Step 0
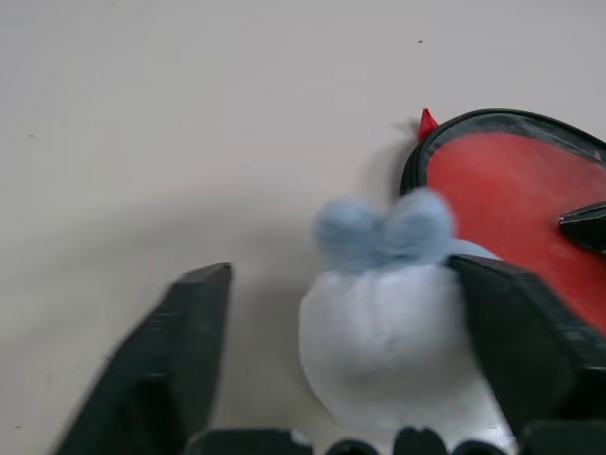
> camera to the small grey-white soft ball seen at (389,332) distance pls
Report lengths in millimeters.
89 mm
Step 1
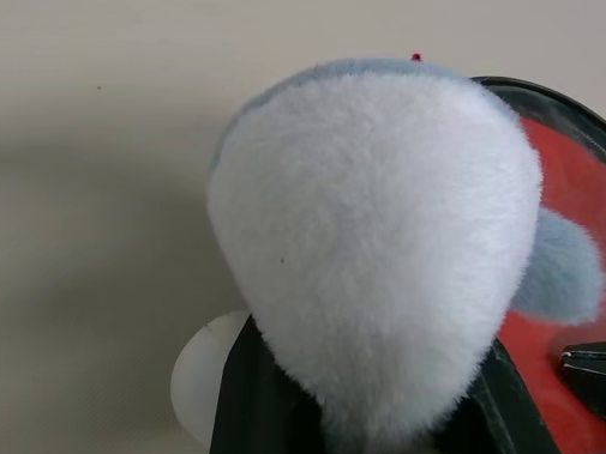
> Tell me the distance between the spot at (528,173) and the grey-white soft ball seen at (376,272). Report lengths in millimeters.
26 mm
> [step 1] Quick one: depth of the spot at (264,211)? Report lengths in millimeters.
62 mm
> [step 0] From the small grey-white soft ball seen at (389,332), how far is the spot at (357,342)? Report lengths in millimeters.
8 mm
